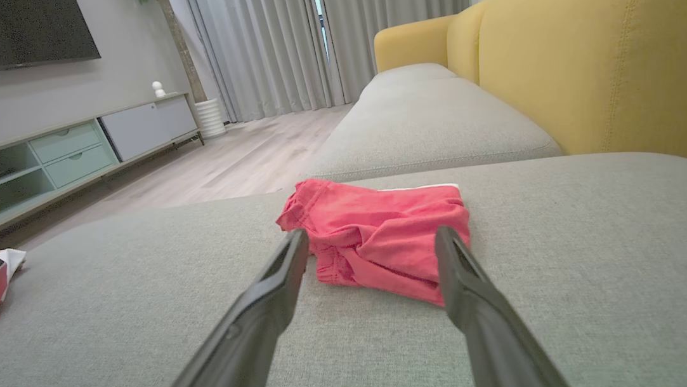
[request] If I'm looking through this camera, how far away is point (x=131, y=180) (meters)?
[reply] 2.416
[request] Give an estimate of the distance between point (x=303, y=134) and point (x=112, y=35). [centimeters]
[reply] 174.2
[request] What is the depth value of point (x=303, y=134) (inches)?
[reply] 104.8
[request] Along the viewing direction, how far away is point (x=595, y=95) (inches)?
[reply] 20.3
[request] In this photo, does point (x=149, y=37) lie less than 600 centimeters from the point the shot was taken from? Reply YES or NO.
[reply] YES.
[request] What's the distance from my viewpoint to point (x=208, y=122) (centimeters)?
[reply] 328.1
